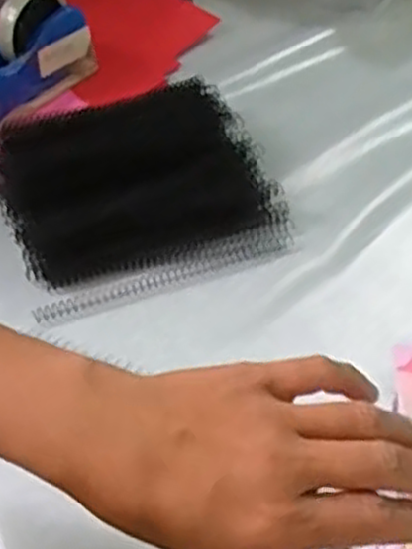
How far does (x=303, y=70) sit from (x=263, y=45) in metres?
0.063

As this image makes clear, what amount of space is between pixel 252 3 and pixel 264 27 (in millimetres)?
87

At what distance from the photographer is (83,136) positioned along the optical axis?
2.060 feet

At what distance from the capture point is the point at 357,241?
2.122 ft

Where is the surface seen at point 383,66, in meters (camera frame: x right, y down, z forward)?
(0.191, -0.225, 0.829)

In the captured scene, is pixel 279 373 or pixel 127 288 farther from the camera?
pixel 127 288

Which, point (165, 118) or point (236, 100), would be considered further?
point (236, 100)

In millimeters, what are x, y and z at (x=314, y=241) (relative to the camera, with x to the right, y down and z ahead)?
(91, -28, 653)

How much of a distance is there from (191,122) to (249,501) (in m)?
0.442

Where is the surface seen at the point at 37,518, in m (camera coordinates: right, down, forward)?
(-0.106, 0.153, 0.479)

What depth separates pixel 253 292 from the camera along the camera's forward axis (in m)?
0.609

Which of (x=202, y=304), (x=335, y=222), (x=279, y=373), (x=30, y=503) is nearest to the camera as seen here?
(x=279, y=373)

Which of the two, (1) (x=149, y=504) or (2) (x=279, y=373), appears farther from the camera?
(2) (x=279, y=373)

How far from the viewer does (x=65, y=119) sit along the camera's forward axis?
0.647m

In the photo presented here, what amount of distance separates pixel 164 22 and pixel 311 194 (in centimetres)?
30.4

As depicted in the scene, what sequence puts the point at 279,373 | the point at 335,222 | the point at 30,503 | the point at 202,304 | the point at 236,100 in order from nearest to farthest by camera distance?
the point at 279,373 < the point at 30,503 < the point at 202,304 < the point at 335,222 < the point at 236,100

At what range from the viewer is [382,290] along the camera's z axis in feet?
1.990

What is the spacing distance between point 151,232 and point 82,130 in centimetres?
10.7

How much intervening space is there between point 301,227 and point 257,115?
177 millimetres

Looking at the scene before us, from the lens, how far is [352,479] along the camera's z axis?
0.291m

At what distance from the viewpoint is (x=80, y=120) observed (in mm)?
649

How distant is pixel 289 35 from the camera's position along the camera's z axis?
874 millimetres

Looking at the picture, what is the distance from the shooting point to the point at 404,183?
2.372ft
